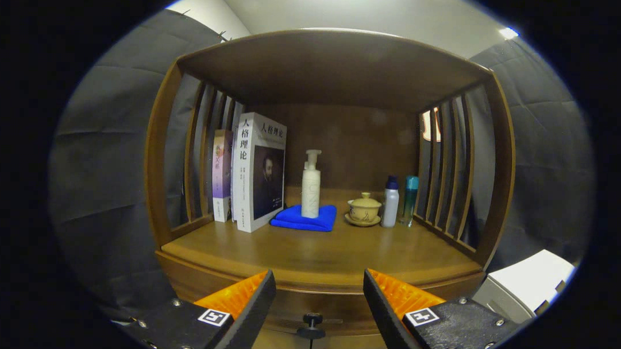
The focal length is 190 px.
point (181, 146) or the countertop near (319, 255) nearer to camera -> The countertop near (319, 255) is closer.
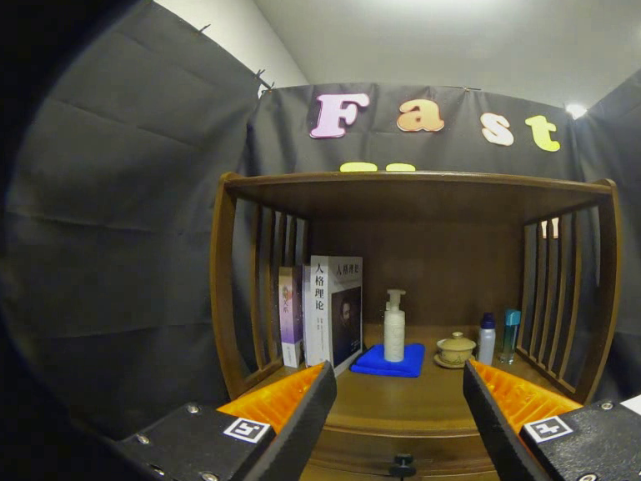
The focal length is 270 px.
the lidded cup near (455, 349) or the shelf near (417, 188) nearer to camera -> The shelf is closer.
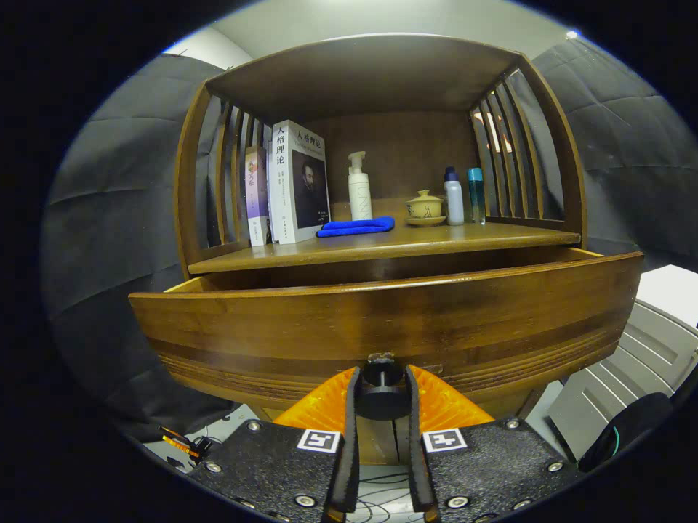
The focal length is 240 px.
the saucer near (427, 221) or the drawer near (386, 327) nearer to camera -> The drawer is closer.
